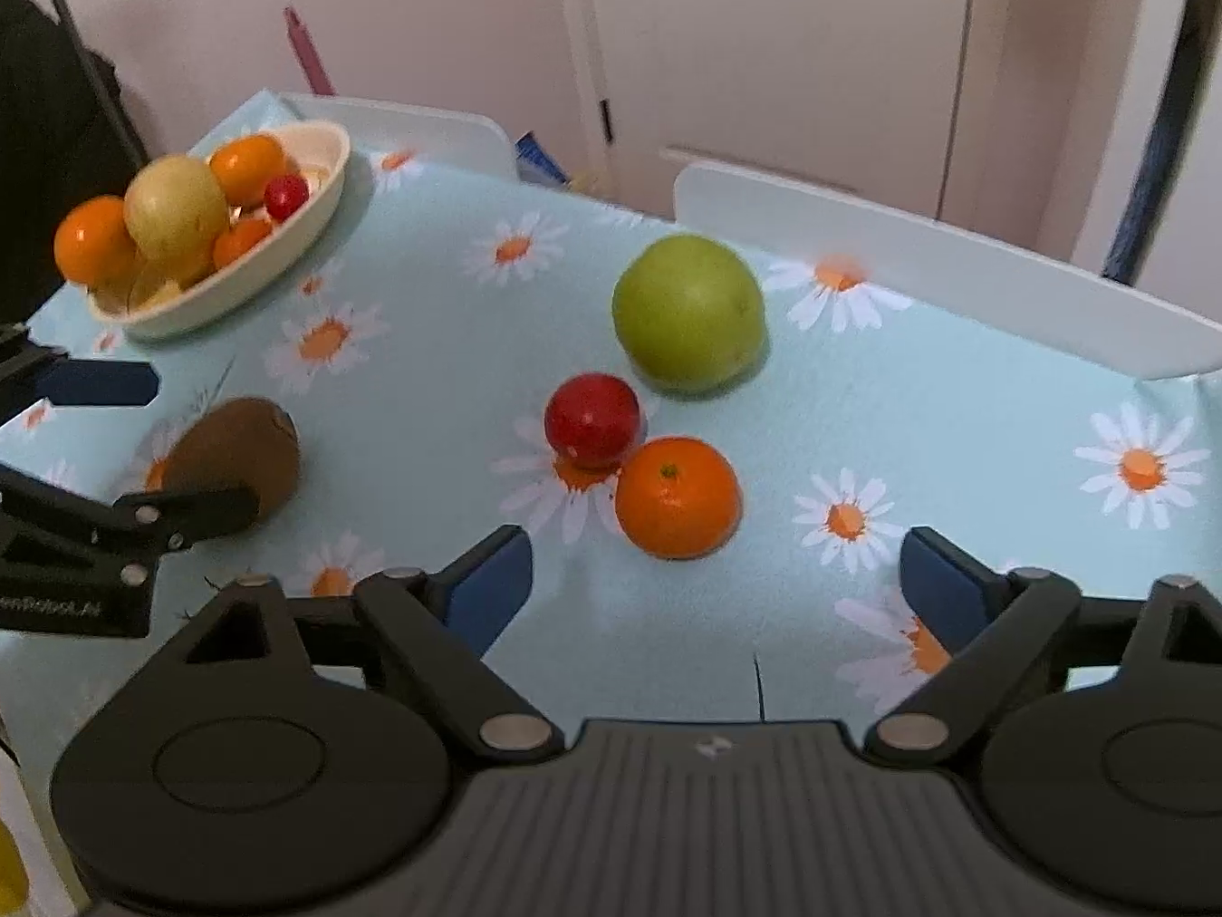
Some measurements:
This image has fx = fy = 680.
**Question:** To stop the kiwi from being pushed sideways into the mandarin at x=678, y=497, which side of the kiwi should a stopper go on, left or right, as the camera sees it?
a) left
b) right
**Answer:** b)

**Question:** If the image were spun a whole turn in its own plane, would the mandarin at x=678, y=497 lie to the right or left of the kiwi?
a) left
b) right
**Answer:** b)

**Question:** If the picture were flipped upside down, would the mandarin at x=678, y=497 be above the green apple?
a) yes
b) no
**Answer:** a)

